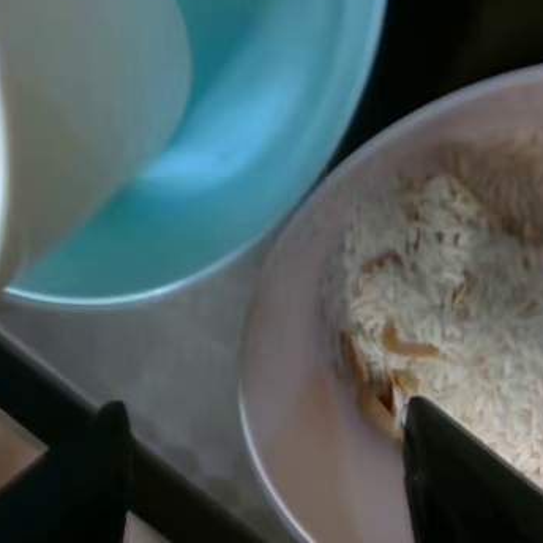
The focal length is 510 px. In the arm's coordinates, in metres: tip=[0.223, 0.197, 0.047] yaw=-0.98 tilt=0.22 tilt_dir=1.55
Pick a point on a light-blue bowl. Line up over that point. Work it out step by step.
Light-blue bowl: at (284, 29)
Spot straight below the gripper: (294, 319)
Error right in the image ~ -0.003 m
Error up in the image ~ 0.077 m
Image right, in the arm's axes = (cos(yaw), sin(yaw)) = (cos(-0.98), sin(-0.98)) = (0.557, -0.830)
Image up, in the arm's axes = (-sin(yaw), cos(yaw)) = (0.830, 0.557)
Move = error right * image right + error up * image up = -0.003 * (0.557, -0.830) + 0.077 * (0.830, 0.557) = (0.062, 0.045) m
New position = tip + move = (0.223, 0.197) + (0.062, 0.045) = (0.285, 0.242) m
Length of the move = sqrt(0.062**2 + 0.045**2) = 0.077 m
Lined up before moving (within 0.02 m)? 0.077 >= 0.02, so no
